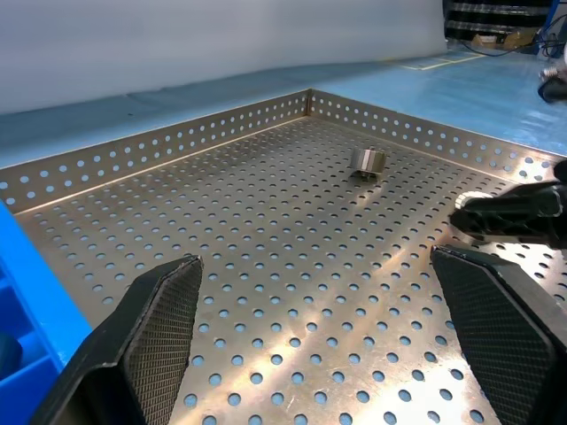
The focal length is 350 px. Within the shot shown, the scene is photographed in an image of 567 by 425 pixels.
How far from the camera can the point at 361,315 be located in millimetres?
220

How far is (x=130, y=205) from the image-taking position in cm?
31.6

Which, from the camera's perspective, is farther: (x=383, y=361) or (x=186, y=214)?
(x=186, y=214)

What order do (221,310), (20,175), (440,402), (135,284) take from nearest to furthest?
(135,284) → (440,402) → (221,310) → (20,175)

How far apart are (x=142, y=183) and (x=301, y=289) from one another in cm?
20.9

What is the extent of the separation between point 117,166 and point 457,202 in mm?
329

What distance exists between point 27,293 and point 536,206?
27.7cm

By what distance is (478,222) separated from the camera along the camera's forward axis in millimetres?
259

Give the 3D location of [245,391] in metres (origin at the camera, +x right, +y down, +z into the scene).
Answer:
(-0.019, 0.090, 0.176)

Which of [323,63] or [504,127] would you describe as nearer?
[504,127]

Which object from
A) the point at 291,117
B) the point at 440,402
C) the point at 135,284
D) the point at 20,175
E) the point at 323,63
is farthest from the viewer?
the point at 323,63

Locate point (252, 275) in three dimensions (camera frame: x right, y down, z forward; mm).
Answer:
(-22, 42, 248)

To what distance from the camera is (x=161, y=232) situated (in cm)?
28.5

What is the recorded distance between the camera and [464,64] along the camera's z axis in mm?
942

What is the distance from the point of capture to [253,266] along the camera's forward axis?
25.6cm

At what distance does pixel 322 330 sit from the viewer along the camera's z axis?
210 mm

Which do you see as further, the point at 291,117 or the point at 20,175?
the point at 291,117

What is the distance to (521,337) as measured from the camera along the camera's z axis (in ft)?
0.215

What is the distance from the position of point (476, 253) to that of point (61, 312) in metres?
0.154

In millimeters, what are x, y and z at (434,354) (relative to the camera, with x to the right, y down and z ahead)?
(87, 79, 198)

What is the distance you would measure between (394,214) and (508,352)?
0.260 metres

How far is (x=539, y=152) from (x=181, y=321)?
40.7 centimetres

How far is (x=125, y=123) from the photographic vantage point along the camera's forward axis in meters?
0.497
